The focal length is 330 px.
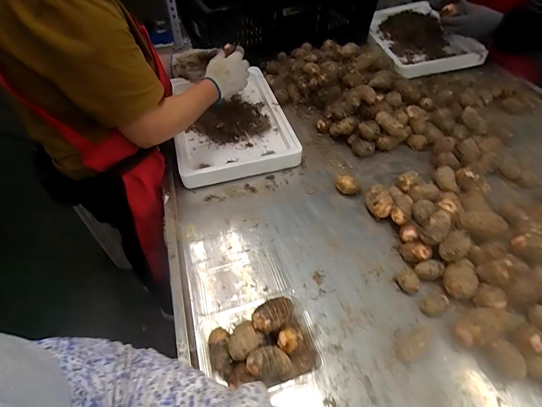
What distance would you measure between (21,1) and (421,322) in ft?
2.671

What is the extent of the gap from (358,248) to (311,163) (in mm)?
277

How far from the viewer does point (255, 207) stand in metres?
0.743

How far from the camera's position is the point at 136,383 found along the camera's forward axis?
308mm

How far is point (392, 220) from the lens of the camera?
2.189ft

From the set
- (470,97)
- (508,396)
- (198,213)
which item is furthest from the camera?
(470,97)

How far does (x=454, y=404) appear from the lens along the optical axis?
1.545ft

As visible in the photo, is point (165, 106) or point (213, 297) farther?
point (165, 106)

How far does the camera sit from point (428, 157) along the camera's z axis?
2.777 ft

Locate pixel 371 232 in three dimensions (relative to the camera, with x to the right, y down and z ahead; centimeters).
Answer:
(21.3, 6.1, 69.1)

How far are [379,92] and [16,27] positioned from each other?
790 mm

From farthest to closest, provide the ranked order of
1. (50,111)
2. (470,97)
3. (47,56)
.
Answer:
(470,97), (50,111), (47,56)

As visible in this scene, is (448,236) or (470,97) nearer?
(448,236)

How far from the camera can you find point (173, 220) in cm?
72.0

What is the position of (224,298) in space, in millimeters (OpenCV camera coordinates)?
(-86, 175, 598)

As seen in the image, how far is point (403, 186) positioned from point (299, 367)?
45.7cm

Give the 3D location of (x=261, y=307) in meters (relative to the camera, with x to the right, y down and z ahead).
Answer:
(-0.014, 0.158, 0.496)

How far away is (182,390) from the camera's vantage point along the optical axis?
0.995 feet

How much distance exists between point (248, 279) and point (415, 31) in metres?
1.144

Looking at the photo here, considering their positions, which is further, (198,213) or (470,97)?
(470,97)

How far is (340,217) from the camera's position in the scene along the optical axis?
0.720 m

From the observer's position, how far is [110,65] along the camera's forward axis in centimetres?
57.3

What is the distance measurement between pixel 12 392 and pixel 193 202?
23.14 inches
